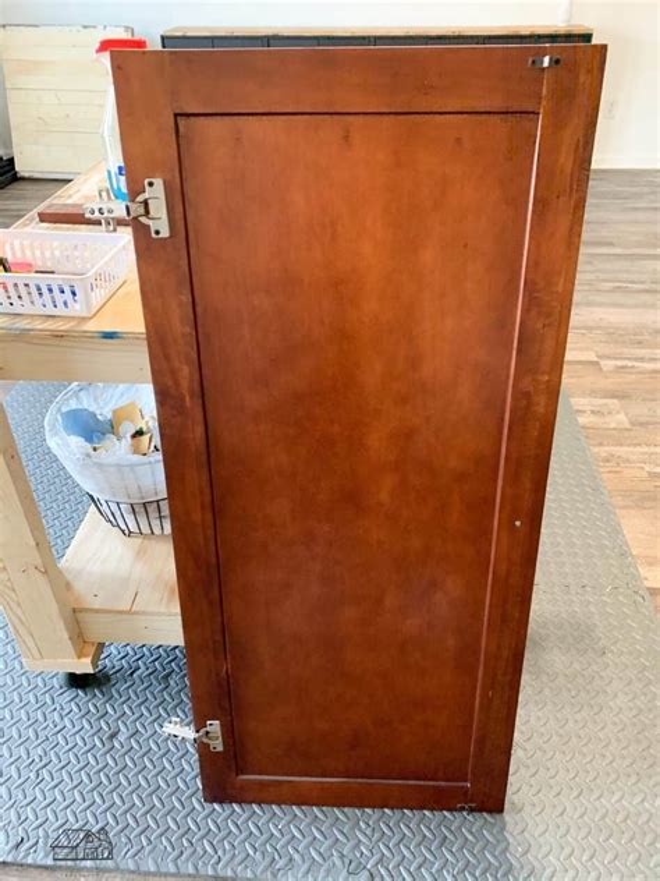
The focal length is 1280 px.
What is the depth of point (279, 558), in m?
2.062
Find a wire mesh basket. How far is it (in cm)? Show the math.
Location: (135, 516)
Endpoints: (92, 503), (169, 522)
Size in pixels = √((169 - 92)² + (522 - 503)²) = 79 px
Actual size ≈ 16.0 cm
Depth = focal length × actual size / size in pixels = 1280 × 16.0 / 79 = 259.2 cm
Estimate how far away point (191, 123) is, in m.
1.762
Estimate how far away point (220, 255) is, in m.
1.833
